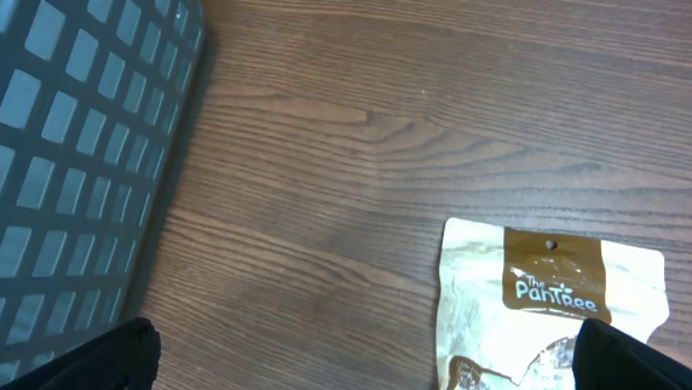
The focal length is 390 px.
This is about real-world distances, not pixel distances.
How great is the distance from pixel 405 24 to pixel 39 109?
27.5cm

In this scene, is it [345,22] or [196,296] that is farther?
[345,22]

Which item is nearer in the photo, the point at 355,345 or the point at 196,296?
the point at 355,345

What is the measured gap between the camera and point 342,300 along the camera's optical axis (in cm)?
30.9

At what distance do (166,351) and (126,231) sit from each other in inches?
4.38

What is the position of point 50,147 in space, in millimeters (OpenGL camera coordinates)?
(-155, 25, -210)

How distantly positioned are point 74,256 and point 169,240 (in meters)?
0.11

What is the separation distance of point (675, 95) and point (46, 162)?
16.76 inches

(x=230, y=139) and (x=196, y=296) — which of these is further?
(x=230, y=139)

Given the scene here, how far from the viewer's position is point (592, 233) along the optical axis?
0.935 feet

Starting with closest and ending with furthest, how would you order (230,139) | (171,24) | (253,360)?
(171,24) < (253,360) < (230,139)

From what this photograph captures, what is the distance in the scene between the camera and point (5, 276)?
0.20 metres

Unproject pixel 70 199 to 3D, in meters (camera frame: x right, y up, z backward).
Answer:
(-0.158, -0.003, -0.230)

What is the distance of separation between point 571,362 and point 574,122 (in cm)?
27.3

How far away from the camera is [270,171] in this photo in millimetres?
343

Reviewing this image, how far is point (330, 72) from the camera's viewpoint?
35.2cm

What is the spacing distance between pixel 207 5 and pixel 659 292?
458mm

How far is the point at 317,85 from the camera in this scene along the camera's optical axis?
0.35 meters

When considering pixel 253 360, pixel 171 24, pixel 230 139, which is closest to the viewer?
pixel 171 24

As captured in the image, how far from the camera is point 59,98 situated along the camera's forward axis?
0.21m

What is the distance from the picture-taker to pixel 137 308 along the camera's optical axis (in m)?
0.33

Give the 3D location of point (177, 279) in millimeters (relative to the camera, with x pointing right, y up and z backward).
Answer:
(-144, -72, -338)

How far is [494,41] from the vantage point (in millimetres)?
330
